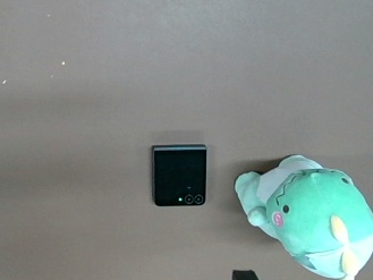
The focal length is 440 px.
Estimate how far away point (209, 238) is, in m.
0.617
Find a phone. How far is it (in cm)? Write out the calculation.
Pixel: (179, 175)
Edges: (178, 145), (178, 205)
Size in the image = 205 − 145 = 60 px
Physical size ≈ 8.2 cm
Depth = focal length × physical size / size in the image = 440 × 8.2 / 60 = 60.1 cm
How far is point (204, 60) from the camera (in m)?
0.574
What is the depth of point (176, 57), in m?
0.573
